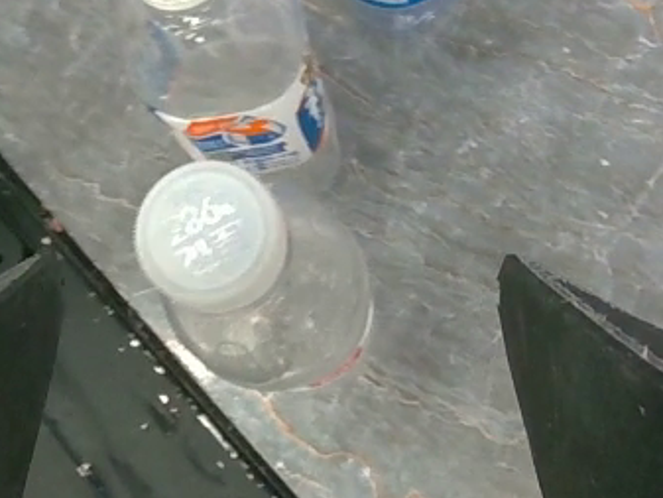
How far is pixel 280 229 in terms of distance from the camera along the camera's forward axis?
0.167 m

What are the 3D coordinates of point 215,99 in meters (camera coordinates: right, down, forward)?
(-0.039, -0.051, 0.255)

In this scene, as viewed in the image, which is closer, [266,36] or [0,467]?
[0,467]

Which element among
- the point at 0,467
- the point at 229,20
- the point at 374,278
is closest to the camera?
the point at 0,467

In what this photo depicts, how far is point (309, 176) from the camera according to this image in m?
0.356

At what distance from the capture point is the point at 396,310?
38.0 cm

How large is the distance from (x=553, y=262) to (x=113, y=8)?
0.279 m

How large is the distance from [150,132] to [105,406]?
14.4cm

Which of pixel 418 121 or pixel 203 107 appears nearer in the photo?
pixel 203 107

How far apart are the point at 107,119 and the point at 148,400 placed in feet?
0.503

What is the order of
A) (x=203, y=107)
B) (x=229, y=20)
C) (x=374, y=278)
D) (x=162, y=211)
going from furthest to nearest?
1. (x=374, y=278)
2. (x=203, y=107)
3. (x=229, y=20)
4. (x=162, y=211)

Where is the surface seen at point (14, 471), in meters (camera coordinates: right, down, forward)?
(-0.051, 0.036, 0.125)

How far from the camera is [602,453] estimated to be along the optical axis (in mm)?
107

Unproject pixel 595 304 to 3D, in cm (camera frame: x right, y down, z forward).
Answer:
(4.0, 0.8, 12.1)

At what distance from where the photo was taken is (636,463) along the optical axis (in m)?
0.097

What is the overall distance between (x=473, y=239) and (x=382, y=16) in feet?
0.390

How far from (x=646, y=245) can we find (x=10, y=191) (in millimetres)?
328

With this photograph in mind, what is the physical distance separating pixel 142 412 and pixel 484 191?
0.201 metres

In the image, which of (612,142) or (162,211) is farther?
(612,142)

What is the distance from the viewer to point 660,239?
0.373 m

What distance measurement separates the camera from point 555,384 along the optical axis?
123 mm

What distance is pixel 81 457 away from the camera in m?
0.379

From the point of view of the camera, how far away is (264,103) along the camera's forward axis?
0.263 meters
